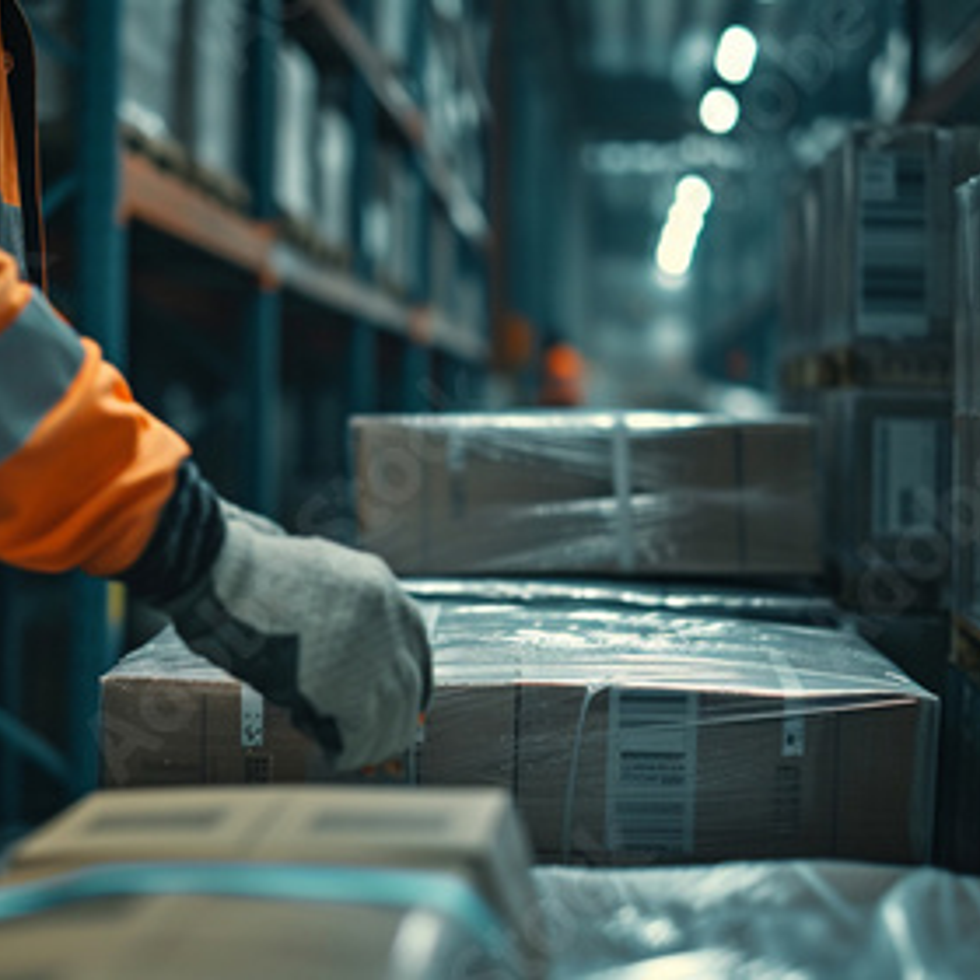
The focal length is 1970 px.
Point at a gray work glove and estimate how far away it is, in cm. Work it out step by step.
Location: (313, 638)
Opposite edges: (218, 554), (418, 722)
Apparent size = √((418 - 218)² + (722 - 554)²) = 261 px
True size ≈ 14.0 cm
Depth = focal length × true size / apparent size = 1970 × 14.0 / 261 = 105.7 cm
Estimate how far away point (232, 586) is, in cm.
104.9
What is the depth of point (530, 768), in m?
1.22
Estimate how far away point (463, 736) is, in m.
1.22
